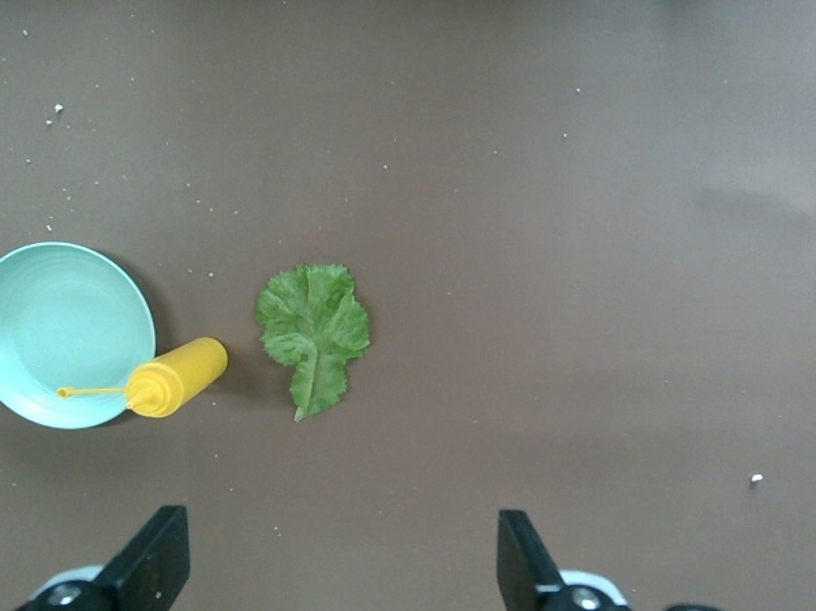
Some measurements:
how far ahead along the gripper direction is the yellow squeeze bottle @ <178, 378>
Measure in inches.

11.0 inches

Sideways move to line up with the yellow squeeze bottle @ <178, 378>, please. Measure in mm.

left: 158 millimetres

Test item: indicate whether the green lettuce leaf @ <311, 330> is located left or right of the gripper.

left

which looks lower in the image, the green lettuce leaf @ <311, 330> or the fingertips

the fingertips

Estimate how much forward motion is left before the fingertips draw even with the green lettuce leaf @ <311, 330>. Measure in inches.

15.7 inches

